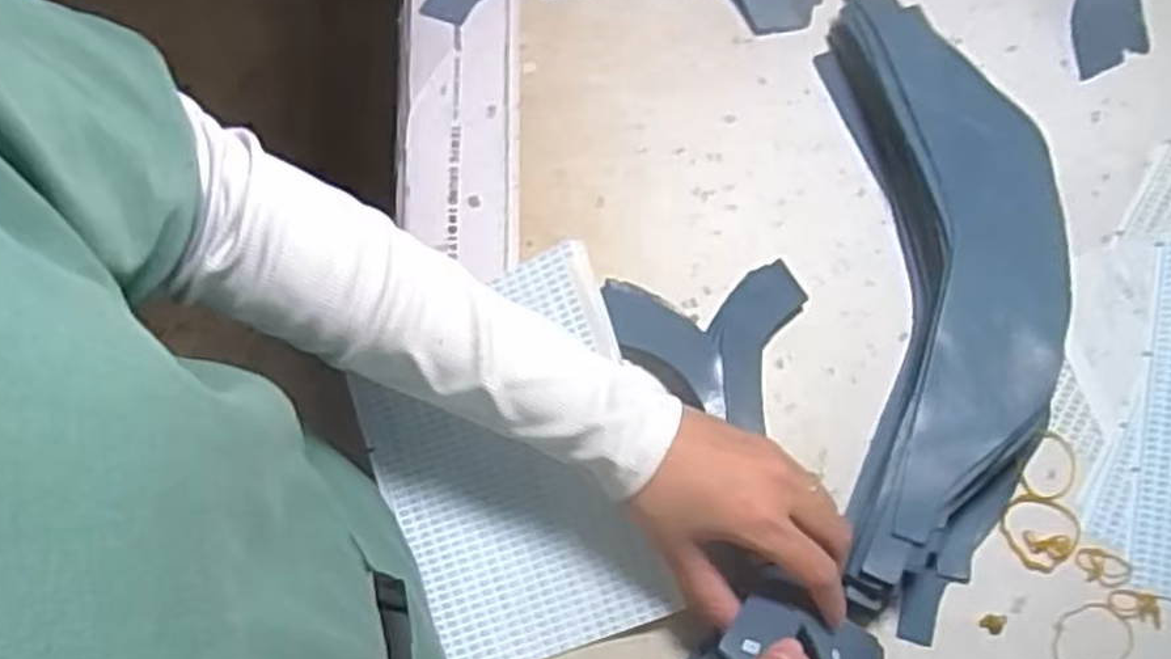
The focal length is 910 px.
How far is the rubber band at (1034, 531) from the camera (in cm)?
49.5
